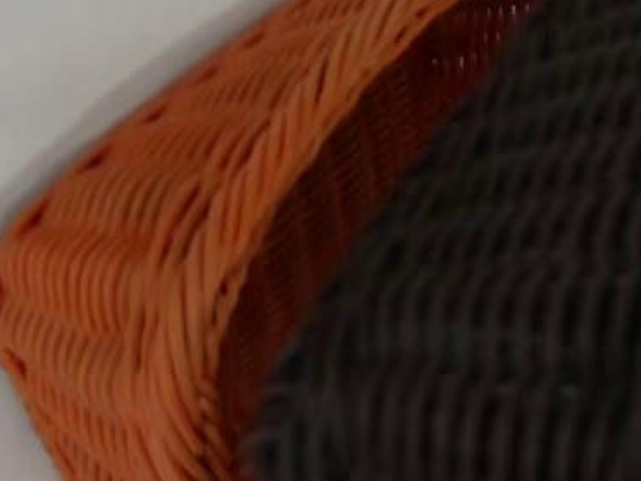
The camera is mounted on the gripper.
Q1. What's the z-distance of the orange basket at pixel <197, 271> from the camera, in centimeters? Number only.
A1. 19.8

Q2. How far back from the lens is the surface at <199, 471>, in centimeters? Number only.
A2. 20.4

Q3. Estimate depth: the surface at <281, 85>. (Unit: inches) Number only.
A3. 9.6

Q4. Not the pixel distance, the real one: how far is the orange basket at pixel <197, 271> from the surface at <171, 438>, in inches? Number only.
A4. 1.3

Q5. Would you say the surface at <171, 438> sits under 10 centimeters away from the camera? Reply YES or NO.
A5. NO

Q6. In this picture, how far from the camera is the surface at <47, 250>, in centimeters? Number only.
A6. 24.3

